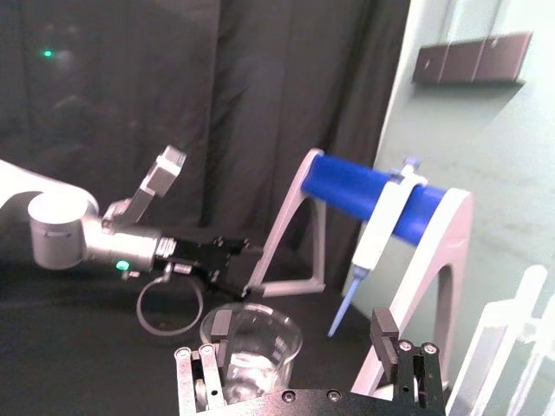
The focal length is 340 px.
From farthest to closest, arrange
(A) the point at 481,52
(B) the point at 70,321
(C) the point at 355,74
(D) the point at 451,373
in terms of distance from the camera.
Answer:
(C) the point at 355,74 > (D) the point at 451,373 > (A) the point at 481,52 > (B) the point at 70,321

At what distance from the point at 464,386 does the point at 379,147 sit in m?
0.79

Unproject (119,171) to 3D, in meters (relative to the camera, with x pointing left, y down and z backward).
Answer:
(0.372, -0.089, -0.803)

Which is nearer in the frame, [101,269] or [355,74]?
[101,269]

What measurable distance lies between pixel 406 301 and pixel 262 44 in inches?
27.72

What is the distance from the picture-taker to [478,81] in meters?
0.74

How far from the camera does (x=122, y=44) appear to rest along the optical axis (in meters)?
0.72

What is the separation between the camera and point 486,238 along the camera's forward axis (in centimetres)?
73.9

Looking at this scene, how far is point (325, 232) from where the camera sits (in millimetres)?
1059

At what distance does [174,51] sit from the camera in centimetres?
75.9

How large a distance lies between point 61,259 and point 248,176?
0.56 metres

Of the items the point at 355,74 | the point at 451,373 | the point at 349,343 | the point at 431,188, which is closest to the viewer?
the point at 431,188

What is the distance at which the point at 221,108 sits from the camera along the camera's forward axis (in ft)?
2.79

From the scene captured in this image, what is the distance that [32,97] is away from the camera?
0.70 metres

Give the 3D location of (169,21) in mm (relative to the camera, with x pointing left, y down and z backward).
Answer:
(234, -409, -737)

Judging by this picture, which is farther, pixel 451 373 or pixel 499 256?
pixel 451 373

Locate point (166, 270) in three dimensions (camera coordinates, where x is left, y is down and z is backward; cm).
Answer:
(14.2, 8.0, -44.0)

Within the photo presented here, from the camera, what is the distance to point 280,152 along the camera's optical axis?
0.94 metres

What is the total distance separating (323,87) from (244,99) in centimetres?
21.7

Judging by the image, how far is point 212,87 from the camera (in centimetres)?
82.4

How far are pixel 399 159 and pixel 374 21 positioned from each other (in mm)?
372

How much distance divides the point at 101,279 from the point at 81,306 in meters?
0.09

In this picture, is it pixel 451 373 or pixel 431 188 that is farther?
pixel 451 373
